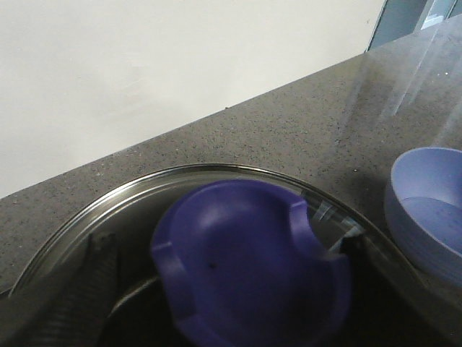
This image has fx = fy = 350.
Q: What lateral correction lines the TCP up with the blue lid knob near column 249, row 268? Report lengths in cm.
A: 0.6 cm right
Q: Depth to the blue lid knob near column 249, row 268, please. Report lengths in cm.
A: 11.5 cm
